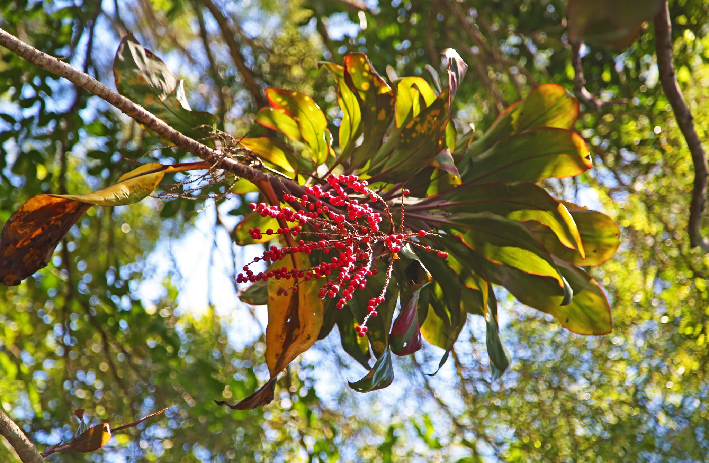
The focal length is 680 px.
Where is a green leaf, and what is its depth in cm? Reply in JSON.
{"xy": [539, 290], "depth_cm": 118.9}
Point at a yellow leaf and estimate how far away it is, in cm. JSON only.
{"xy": [291, 316], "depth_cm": 105.4}
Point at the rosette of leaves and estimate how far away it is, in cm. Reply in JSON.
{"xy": [452, 205], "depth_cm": 114.2}
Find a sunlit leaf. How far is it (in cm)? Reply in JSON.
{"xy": [517, 207], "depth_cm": 110.7}
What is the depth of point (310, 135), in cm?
119.1
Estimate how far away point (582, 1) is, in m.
0.561
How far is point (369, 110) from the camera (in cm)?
115.8
